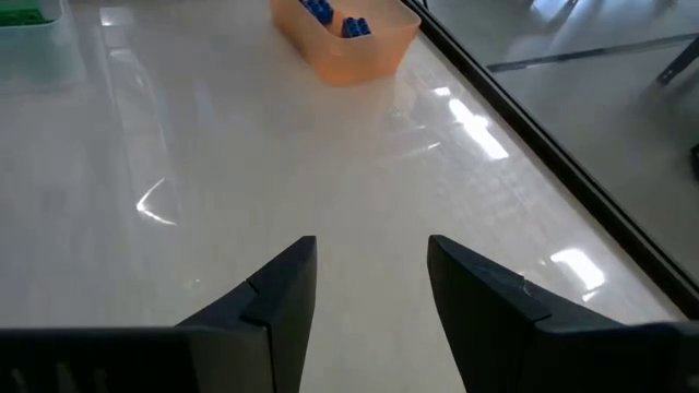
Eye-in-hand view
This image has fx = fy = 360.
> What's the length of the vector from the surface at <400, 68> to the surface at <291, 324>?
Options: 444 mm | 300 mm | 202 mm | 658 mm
444 mm
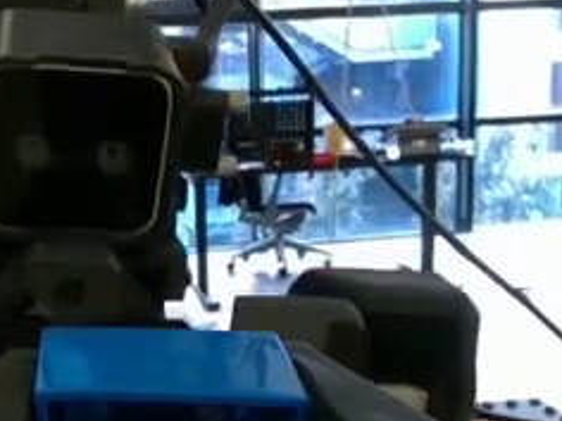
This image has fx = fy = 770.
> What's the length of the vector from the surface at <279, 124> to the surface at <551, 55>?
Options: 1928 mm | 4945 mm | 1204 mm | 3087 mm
1928 mm
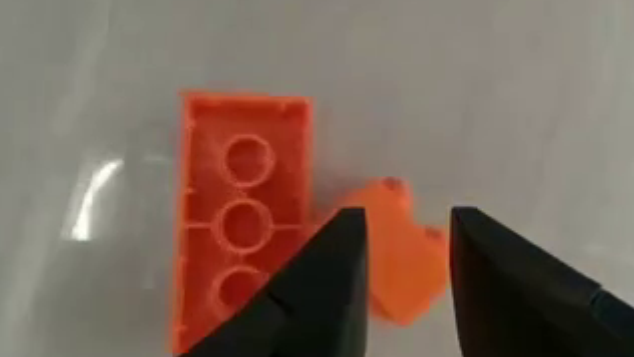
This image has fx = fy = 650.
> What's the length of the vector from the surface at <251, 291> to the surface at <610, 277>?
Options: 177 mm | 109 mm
109 mm
